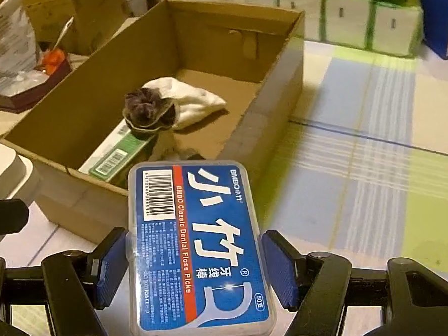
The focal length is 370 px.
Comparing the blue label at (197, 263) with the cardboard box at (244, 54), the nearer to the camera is the blue label.
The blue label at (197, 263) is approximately 4 cm in width.
